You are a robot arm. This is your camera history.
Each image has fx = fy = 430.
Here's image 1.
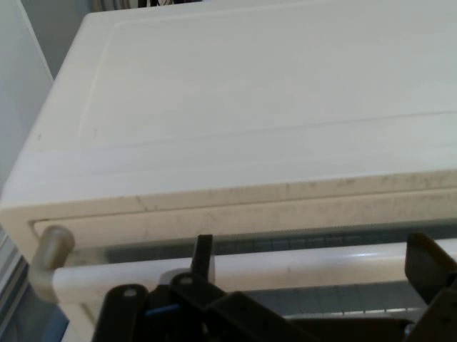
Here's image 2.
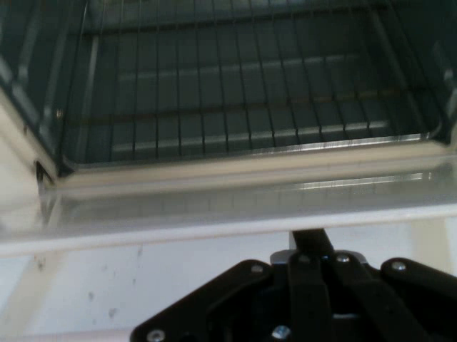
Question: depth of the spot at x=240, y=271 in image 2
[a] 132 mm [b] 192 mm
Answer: a

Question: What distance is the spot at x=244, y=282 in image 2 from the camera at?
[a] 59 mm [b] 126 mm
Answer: b

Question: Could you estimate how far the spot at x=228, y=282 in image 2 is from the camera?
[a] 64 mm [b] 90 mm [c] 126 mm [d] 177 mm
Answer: c

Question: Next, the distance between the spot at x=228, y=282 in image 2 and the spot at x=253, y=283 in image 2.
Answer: 7 mm

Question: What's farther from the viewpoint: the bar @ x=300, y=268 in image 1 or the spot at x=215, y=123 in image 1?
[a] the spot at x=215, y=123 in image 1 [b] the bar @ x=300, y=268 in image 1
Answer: a

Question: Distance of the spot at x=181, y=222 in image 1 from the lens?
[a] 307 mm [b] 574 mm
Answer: a

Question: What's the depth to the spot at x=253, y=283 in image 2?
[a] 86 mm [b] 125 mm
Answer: b

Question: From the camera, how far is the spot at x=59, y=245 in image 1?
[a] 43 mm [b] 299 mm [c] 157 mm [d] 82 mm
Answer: b

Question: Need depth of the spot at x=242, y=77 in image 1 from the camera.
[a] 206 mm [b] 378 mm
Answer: b

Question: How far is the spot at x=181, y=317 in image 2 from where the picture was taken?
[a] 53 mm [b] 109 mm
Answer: b

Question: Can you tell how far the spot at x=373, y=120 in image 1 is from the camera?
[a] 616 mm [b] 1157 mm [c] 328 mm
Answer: c

